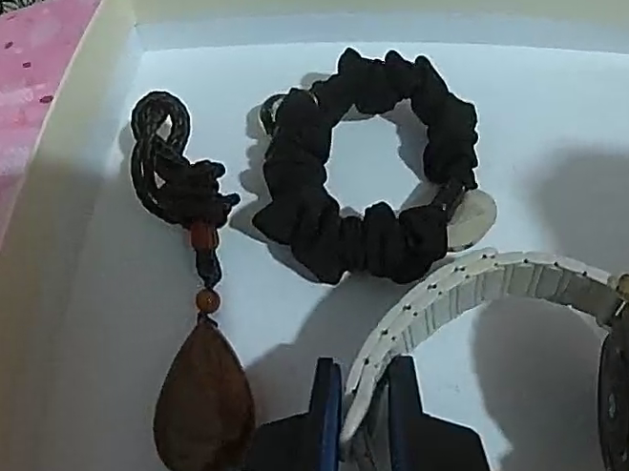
If the image is turned a quarter turn clockwise, does the brown teardrop stone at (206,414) end up higher or lower than the black fabric scrunchie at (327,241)?
Answer: higher
If this photo were flipped top-to-bottom, on which side of centre would the brown teardrop stone be: left or right?
Answer: left
Turn the image a quarter turn counterclockwise. Which of the black fabric scrunchie or the brown teardrop stone would then be further left?
Answer: the black fabric scrunchie
